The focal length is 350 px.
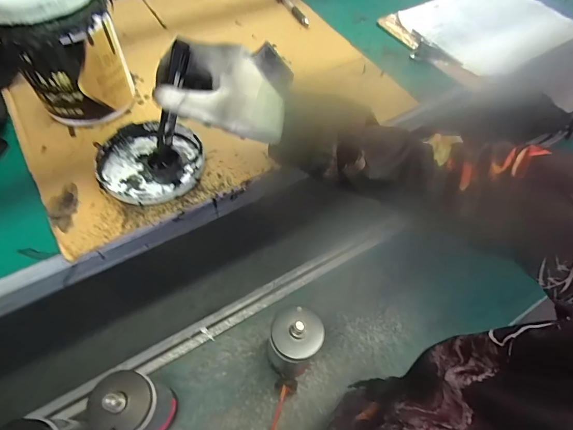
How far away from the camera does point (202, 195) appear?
0.402 m

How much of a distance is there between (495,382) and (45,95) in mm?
544

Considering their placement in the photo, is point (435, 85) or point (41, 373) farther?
point (41, 373)

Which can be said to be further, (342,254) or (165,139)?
(342,254)

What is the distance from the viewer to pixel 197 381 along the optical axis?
26.07 inches

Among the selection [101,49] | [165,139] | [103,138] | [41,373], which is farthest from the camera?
[41,373]

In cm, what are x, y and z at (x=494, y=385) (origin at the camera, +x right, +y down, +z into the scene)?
(16.7, 13.7, 28.0)

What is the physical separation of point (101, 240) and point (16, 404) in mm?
533

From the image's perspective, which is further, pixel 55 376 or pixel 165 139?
pixel 55 376

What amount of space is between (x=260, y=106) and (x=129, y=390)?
0.407 m

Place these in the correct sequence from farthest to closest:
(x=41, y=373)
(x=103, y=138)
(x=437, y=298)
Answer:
(x=437, y=298)
(x=41, y=373)
(x=103, y=138)

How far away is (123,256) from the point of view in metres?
0.414

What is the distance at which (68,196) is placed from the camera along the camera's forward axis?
1.282 ft

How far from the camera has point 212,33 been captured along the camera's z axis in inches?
24.45

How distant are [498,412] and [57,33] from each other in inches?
20.48

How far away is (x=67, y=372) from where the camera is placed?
0.681 metres

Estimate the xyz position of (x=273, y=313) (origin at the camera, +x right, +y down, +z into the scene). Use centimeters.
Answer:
(-2.7, 21.1, 74.8)

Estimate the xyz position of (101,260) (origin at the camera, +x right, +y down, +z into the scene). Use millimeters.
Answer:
(-211, 52, 400)

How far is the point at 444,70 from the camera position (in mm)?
573

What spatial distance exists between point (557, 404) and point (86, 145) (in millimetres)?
516

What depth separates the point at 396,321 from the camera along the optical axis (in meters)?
0.752

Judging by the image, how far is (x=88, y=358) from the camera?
0.698 meters

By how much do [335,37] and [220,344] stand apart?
616 mm
